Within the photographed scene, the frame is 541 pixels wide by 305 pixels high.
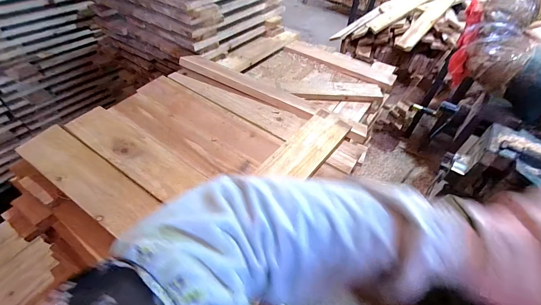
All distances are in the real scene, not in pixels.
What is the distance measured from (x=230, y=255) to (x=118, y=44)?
976mm

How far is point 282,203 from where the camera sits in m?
0.21

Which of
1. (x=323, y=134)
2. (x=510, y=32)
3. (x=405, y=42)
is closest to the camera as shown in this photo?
(x=323, y=134)

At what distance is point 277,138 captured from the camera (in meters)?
0.55

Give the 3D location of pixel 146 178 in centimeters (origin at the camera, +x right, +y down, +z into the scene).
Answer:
(-21.8, 4.6, 46.9)

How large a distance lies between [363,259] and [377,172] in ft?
5.26

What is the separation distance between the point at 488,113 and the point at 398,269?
33.28 inches

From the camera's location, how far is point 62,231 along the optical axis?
520 mm

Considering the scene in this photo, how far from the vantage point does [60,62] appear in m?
1.00

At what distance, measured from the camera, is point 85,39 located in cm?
118.6

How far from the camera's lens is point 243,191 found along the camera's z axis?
222 mm

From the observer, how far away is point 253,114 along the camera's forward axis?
596mm

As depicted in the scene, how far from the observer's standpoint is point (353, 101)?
0.84 meters

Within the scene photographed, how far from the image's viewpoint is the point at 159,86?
0.61m

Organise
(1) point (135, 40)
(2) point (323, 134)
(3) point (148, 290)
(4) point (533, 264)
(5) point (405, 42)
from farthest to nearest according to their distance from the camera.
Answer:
(5) point (405, 42)
(1) point (135, 40)
(2) point (323, 134)
(4) point (533, 264)
(3) point (148, 290)

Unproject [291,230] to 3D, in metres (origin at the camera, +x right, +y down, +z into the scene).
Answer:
(0.016, 0.061, 0.208)

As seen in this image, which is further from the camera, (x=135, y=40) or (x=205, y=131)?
(x=135, y=40)

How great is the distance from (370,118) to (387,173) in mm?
883

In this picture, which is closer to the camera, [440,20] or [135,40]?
[135,40]

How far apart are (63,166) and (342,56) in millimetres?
938

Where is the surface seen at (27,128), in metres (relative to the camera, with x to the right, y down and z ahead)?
(-0.966, -0.094, 1.079)

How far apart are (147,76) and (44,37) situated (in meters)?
0.38

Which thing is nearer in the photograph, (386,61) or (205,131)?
(205,131)
